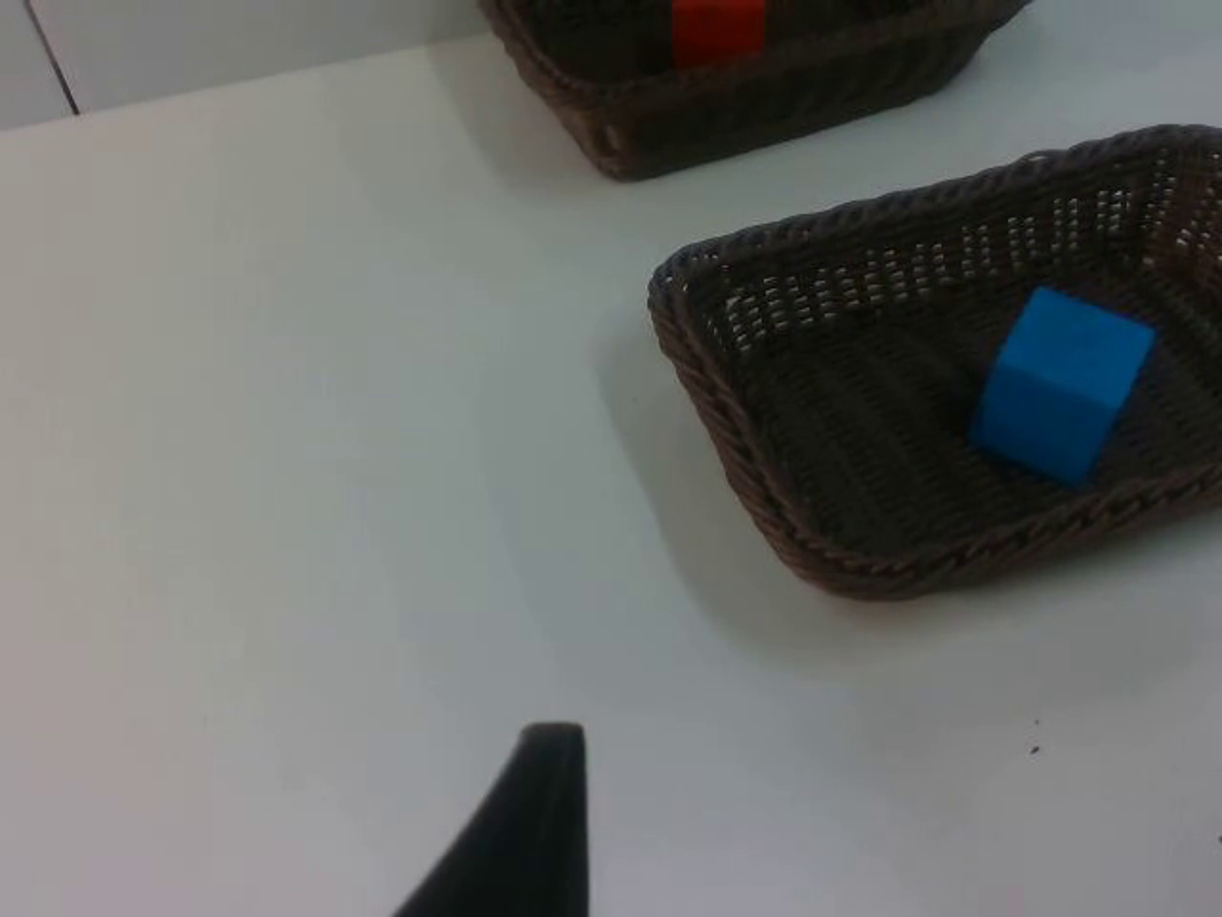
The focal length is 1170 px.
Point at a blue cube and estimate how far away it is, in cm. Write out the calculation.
Location: (1066, 367)
Edges: (1022, 464), (1095, 309)
Apparent span = sqrt((1095 - 1022)^2 + (464 - 309)^2) = 171 px
Physical span ≈ 6.8 cm
Depth = focal length * physical span / apparent span = 1170 * 6.8 / 171 = 46.5 cm
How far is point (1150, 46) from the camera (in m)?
0.711
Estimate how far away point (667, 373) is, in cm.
55.1
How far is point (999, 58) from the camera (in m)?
0.708
